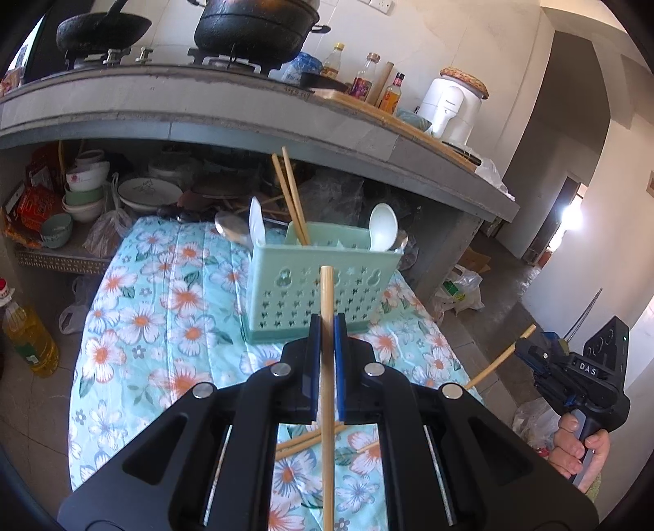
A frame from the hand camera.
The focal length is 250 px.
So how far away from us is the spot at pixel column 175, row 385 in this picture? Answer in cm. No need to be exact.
20 cm
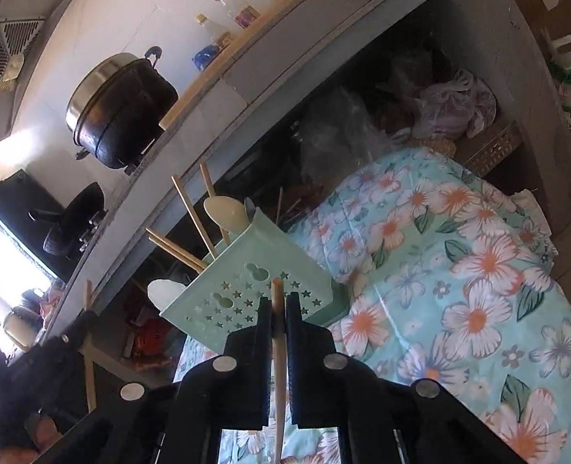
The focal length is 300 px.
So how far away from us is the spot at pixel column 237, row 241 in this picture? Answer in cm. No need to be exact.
28 cm
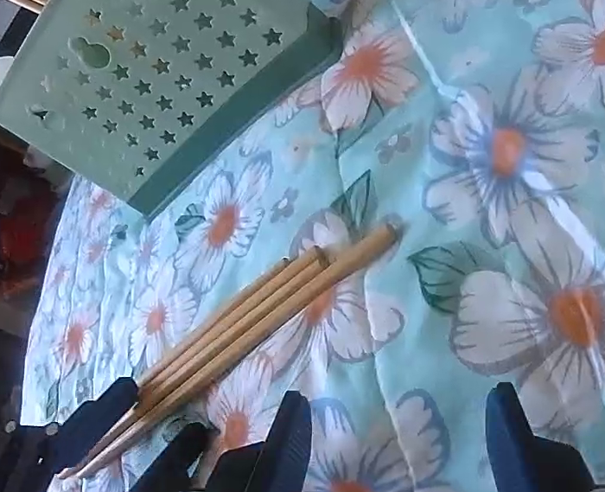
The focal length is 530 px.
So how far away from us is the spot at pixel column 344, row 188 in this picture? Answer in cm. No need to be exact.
21 cm
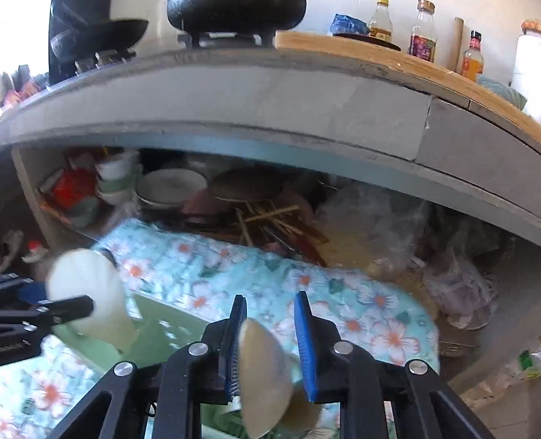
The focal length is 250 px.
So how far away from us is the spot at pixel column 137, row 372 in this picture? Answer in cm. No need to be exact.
6 cm
